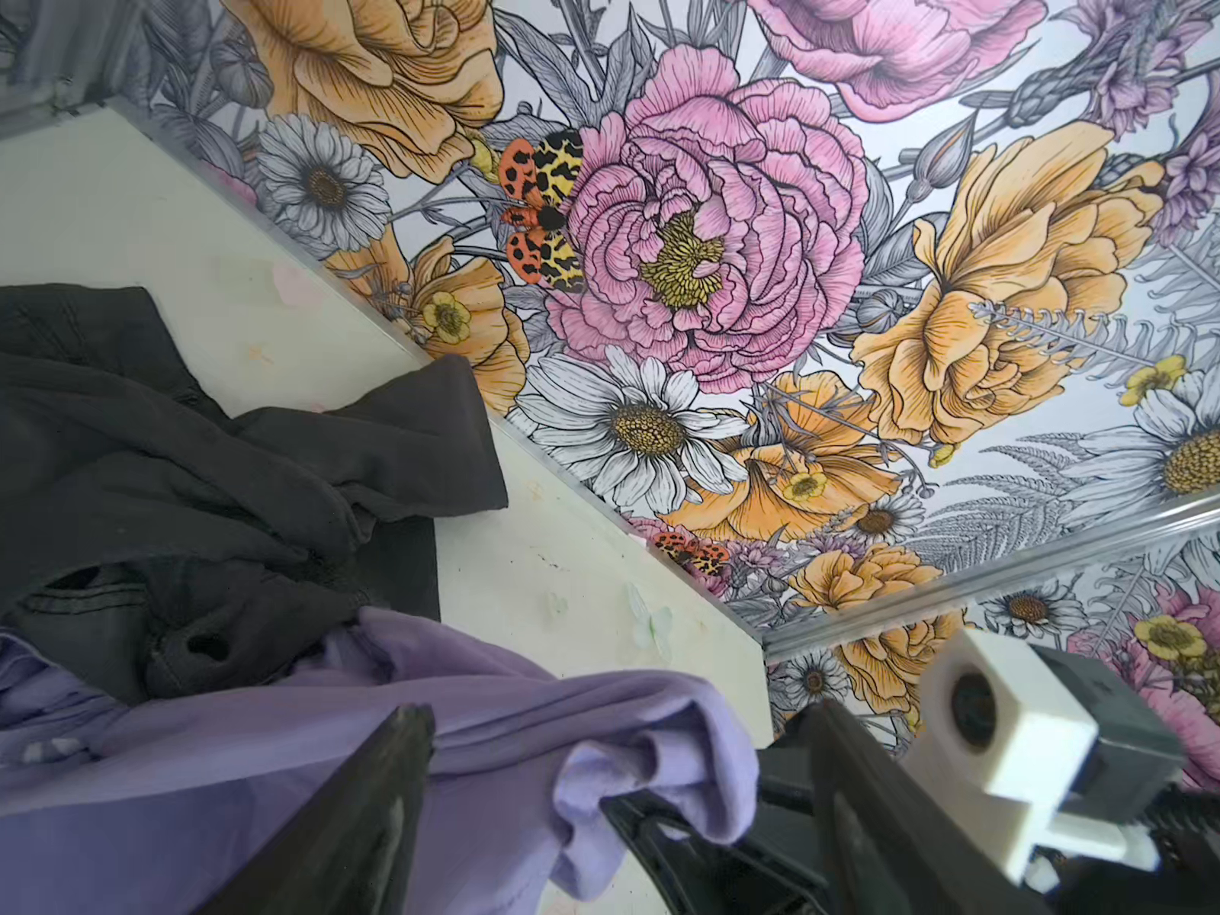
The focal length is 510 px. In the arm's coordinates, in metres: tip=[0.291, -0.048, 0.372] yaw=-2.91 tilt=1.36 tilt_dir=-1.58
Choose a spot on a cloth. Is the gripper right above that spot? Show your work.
Cloth: pixel (159, 531)
Going straight down, the gripper lands at: (79, 904)
Offset right in the image ≈ -0.067 m (measured parallel to the ground, though from here the point appears right of the landing spot)
Offset up in the image ≈ 0.125 m
Image right, in the arm's axes = (cos(yaw), sin(yaw)) = (cos(-2.91), sin(-2.91)) = (-0.973, -0.230)
Image up, in the arm's axes = (-sin(yaw), cos(yaw)) = (0.230, -0.973)
Move = offset right × image right + offset up × image up = -0.067 × (-0.973, -0.230) + 0.125 × (0.230, -0.973) = (0.094, -0.106) m
Target = tip + move = (0.291, -0.048) + (0.094, -0.106) = (0.385, -0.154) m
Distance to move = √(0.094² + (-0.106)²) = 0.142 m
Lined up (within 0.02 m)? 0.142 ≥ 0.02, so no
